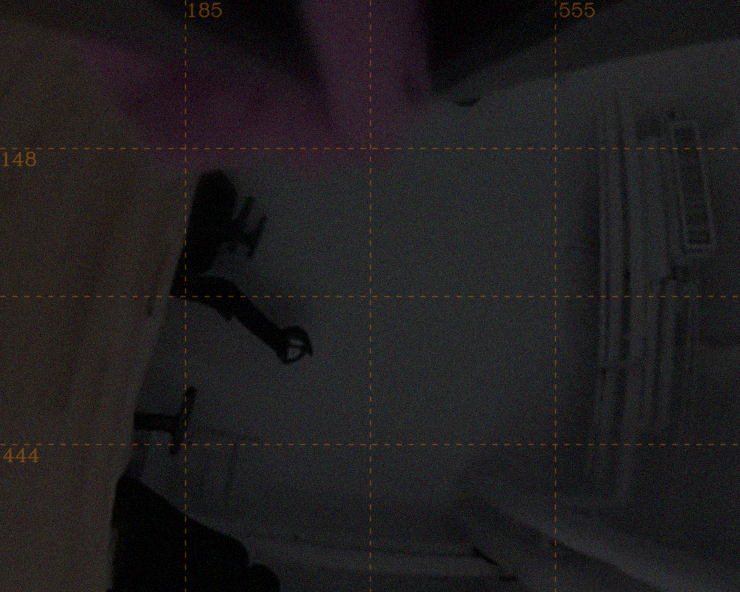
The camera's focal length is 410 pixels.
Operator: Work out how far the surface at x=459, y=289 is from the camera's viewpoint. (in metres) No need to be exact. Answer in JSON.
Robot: {"result_m": 2.3}
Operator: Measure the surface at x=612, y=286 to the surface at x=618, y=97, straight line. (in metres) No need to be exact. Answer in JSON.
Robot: {"result_m": 1.3}
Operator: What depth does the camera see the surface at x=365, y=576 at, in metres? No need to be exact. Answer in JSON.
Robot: {"result_m": 1.6}
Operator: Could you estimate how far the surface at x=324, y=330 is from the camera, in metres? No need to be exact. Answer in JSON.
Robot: {"result_m": 2.1}
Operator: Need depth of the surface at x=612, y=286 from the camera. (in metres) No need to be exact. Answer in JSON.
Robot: {"result_m": 2.2}
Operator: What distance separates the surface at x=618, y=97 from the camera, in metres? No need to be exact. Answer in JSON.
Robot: {"result_m": 2.4}
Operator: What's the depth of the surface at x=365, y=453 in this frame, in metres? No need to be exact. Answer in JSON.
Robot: {"result_m": 2.0}
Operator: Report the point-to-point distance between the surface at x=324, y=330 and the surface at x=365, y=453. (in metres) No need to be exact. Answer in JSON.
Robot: {"result_m": 0.7}
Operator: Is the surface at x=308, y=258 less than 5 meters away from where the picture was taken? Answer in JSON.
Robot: {"result": true}
